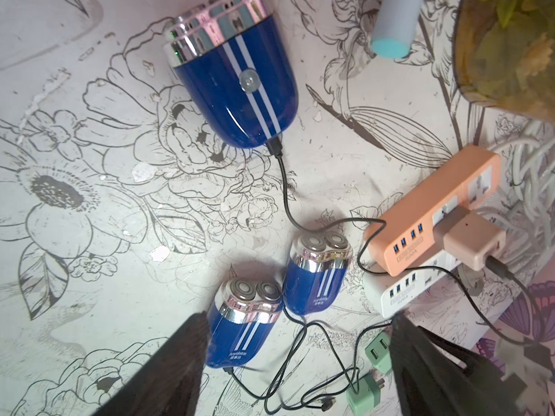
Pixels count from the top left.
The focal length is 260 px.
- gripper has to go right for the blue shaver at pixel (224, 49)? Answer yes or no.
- no
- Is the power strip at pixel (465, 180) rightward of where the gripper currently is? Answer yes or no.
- yes
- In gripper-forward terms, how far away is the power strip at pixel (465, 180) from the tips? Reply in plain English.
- About 0.168 m, forward only.
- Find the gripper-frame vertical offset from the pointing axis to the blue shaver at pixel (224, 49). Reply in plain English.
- Move 0.086 m up.
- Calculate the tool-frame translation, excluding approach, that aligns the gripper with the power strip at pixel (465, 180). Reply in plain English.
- Shift 0.164 m right and 0.026 m down.
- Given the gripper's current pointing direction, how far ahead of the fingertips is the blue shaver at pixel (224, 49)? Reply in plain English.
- Still 0.072 m.
